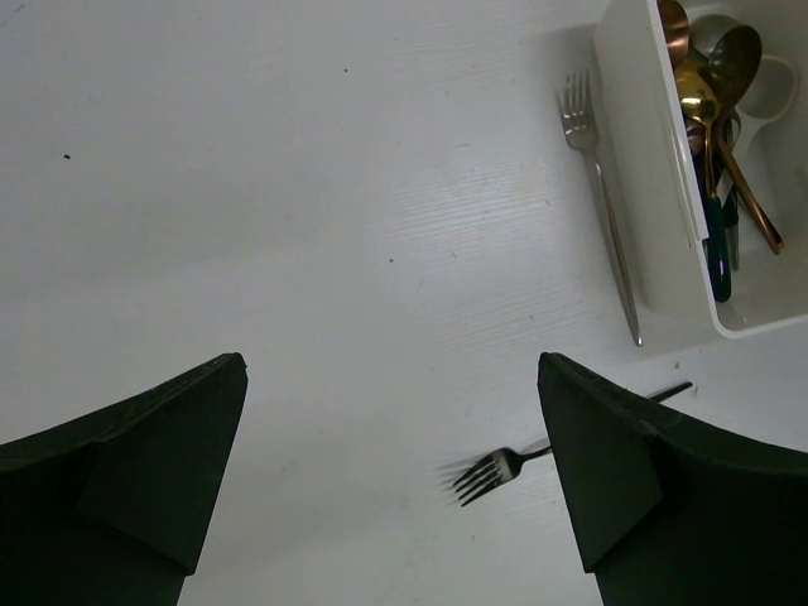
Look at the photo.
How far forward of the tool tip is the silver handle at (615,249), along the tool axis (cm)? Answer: ~21.2 centimeters
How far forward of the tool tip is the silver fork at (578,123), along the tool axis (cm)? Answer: ~29.0 centimeters
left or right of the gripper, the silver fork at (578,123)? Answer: Right
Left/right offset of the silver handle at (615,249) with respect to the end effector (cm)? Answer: 17.8 centimeters right
